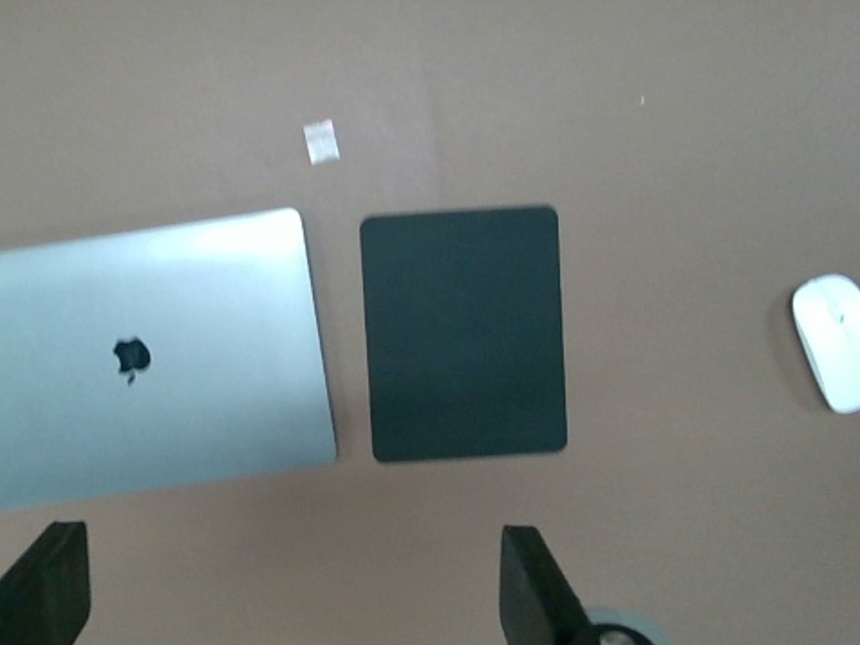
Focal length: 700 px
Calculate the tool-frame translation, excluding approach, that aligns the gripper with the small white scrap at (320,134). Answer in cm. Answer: 0.6 centimeters to the left; 14.2 centimeters up.
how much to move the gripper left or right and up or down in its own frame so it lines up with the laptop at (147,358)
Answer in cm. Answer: 14.8 centimeters to the left; 4.0 centimeters down.
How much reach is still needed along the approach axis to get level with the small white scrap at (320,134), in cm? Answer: Approximately 42.3 centimeters.
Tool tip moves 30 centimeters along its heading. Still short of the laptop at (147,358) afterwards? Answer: Yes.
